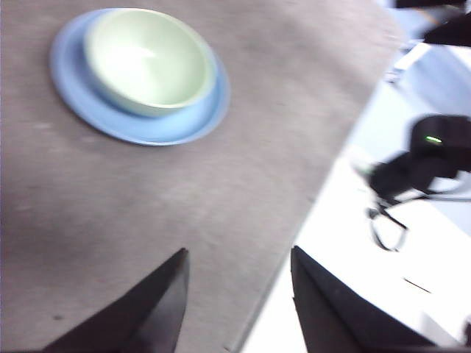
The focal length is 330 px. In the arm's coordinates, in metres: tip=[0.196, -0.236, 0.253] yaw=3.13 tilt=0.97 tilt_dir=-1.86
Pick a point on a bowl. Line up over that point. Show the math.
Bowl: pixel (151, 64)
Where the gripper would land: (148, 334)
Error right in the image ~ -0.044 m
Error up in the image ~ 0.317 m
Image right, in the arm's axes = (cos(yaw), sin(yaw)) = (cos(3.13), sin(3.13)) = (-1.000, 0.012)
Image up, in the arm's axes = (-sin(yaw), cos(yaw)) = (-0.012, -1.000)
Move = error right * image right + error up * image up = -0.044 * (-1.000, 0.012) + 0.317 * (-0.012, -1.000) = (0.040, -0.318) m
Target = tip + move = (0.196, -0.236) + (0.040, -0.318) = (0.236, -0.554) m
Length of the move = sqrt(0.040**2 + (-0.318)**2) = 0.321 m
Already lined up (within 0.02 m)? 0.321 >= 0.02, so no
